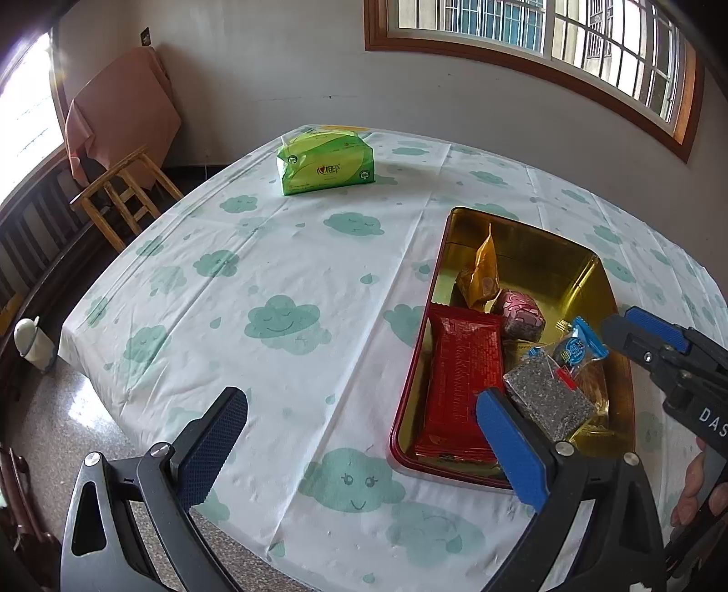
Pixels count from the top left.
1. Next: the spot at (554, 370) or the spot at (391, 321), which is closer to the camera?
the spot at (554, 370)
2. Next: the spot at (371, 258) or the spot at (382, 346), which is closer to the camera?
the spot at (382, 346)
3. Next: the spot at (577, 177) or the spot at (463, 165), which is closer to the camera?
the spot at (463, 165)
